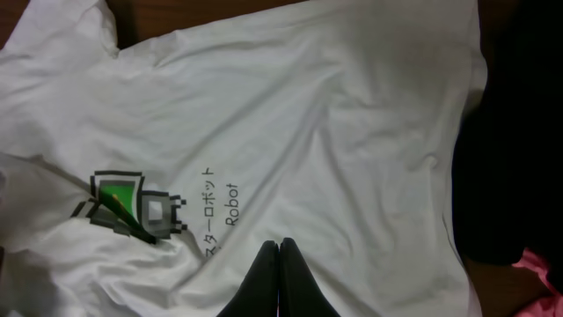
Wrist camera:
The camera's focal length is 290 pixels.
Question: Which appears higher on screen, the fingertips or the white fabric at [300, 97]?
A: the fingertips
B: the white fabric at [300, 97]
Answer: B

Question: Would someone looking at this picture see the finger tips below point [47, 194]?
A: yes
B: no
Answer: A

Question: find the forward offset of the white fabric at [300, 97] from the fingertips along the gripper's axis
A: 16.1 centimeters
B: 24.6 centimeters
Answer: B

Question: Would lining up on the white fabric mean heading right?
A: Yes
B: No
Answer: A

